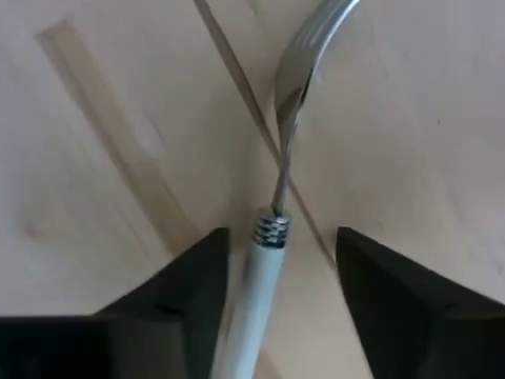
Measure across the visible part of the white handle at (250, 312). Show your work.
Actual size: about 1.1 cm
Endpoints: (234, 308), (267, 317)
Size in pixels = sqrt((267 - 234)^2 + (317 - 308)^2) = 34 px
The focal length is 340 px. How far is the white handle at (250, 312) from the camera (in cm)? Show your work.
Distance = focal length * actual size / size in pixels = 340 * 1.1 / 34 = 11.0 cm
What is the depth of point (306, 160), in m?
0.10
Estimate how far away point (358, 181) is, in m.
0.11
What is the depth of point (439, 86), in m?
0.10
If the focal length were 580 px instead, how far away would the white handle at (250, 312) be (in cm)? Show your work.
Distance = focal length * actual size / size in pixels = 580 * 1.1 / 34 = 18.8 cm
